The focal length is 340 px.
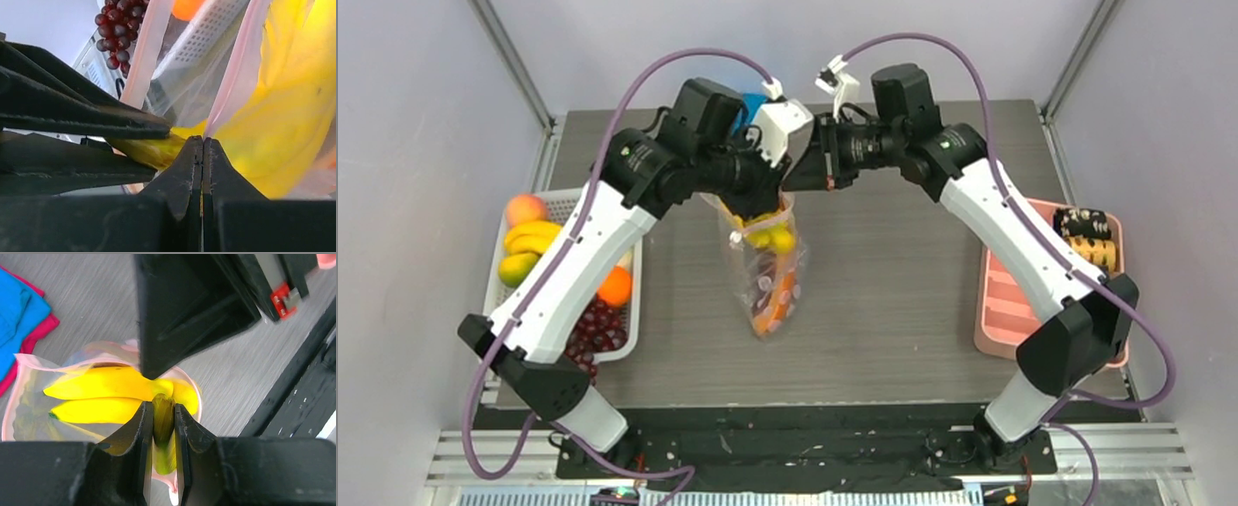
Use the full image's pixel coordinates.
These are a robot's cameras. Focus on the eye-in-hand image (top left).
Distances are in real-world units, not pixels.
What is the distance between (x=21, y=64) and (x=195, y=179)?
3.94 inches

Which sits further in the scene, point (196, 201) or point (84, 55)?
point (84, 55)

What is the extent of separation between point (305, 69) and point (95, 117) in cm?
12.1

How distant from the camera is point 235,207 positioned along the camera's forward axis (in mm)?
36

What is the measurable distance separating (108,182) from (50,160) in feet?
0.083

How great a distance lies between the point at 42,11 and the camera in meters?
0.734

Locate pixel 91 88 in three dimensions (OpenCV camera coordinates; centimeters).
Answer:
(-3.6, -1.8, 17.0)

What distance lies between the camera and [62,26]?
2.556 feet

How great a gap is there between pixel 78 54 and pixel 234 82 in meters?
0.768

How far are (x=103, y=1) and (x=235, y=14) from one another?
24.6cm

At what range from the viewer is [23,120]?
0.124 meters

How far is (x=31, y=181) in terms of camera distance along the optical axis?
133 mm

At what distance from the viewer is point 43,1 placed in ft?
2.346

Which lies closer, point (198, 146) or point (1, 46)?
point (198, 146)

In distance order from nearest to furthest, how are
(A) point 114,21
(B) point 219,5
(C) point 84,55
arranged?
(B) point 219,5 < (A) point 114,21 < (C) point 84,55

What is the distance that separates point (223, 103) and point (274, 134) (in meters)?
0.054

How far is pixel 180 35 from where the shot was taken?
47.1 cm

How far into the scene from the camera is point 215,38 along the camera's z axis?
1.752ft

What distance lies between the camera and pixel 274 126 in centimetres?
18.6

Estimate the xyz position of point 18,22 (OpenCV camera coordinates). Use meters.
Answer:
(-0.305, -0.214, 0.733)

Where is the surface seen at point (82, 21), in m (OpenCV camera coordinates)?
(-0.192, -0.236, 0.788)

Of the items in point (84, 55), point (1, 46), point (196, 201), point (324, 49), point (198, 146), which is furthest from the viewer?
point (84, 55)

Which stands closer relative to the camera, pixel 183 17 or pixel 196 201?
pixel 196 201
